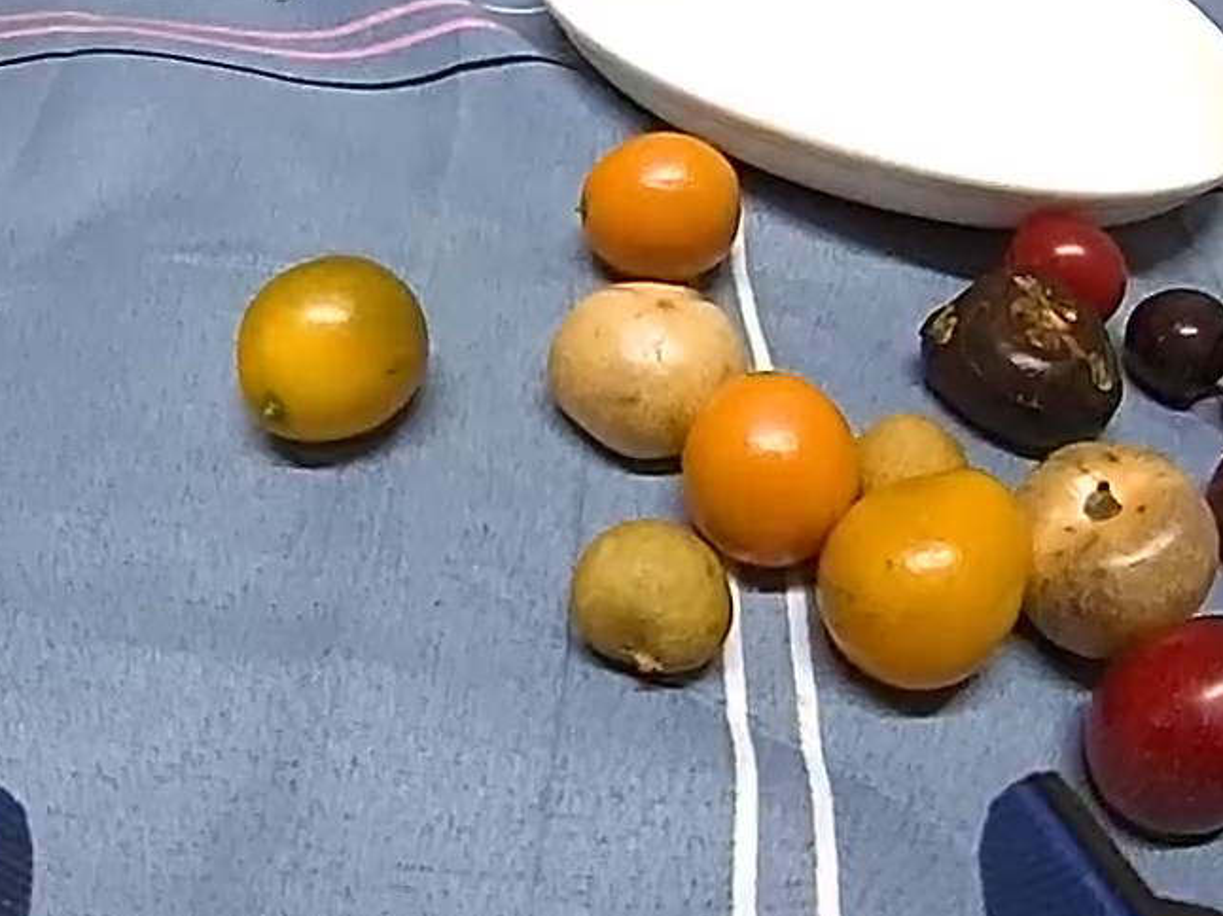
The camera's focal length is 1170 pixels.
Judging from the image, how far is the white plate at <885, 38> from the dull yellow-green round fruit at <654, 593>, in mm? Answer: 274 mm.
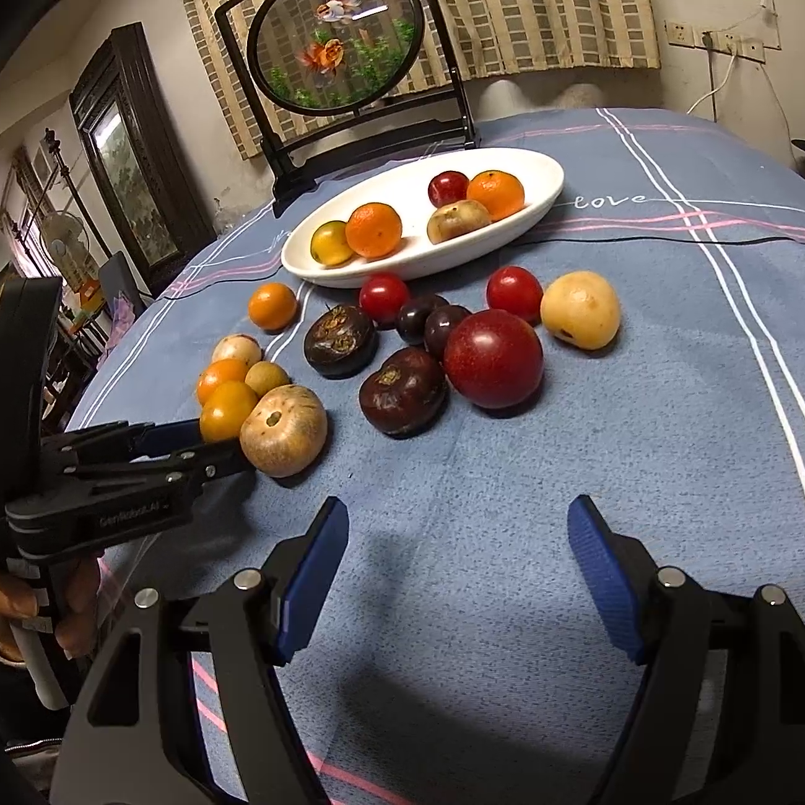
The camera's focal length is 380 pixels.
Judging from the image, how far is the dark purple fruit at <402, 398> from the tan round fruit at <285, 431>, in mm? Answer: 56 mm.
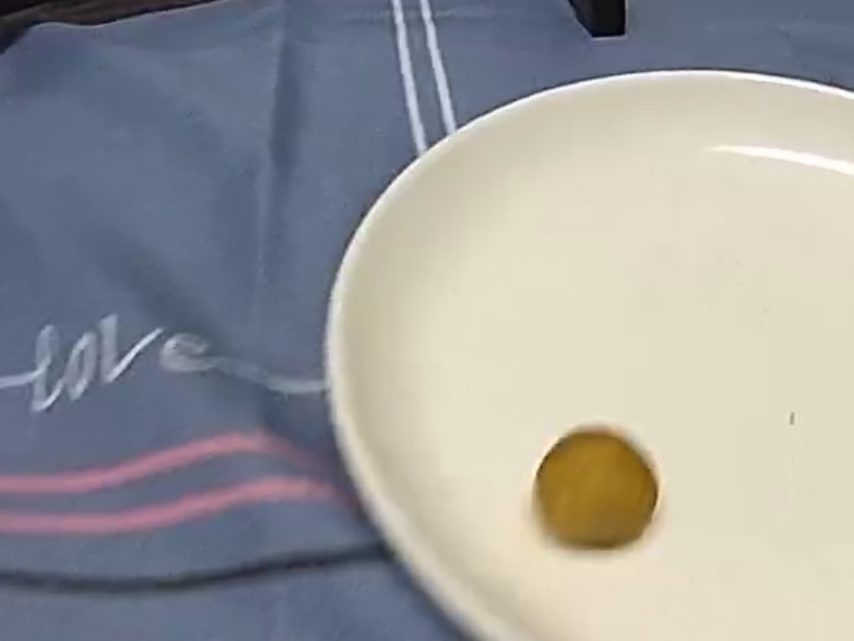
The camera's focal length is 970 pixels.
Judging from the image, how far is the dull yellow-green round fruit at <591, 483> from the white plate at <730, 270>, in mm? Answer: 114 mm.
